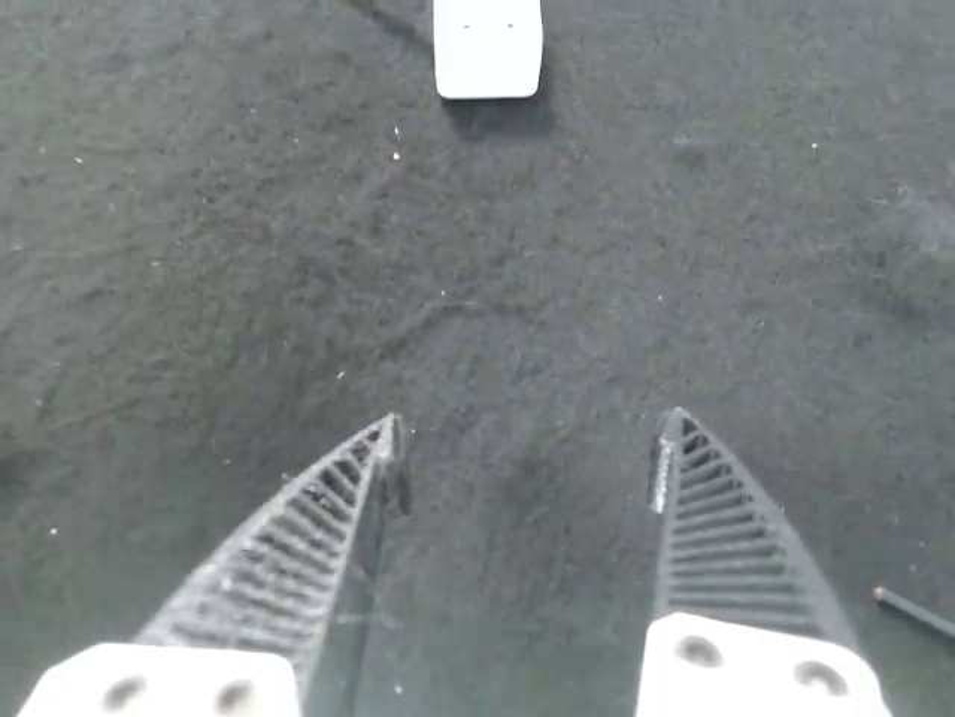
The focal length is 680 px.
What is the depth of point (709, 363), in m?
0.176
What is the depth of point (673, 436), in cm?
12.3
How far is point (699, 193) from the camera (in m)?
0.192
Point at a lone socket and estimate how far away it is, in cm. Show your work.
Pixel: (487, 45)
Opposite edges: (434, 50), (542, 50)
Apparent span = 542 − 434 = 108 px
Physical span ≈ 3.0 cm
Depth = focal length × physical span / apparent span = 680 × 3.0 / 108 = 18.9 cm
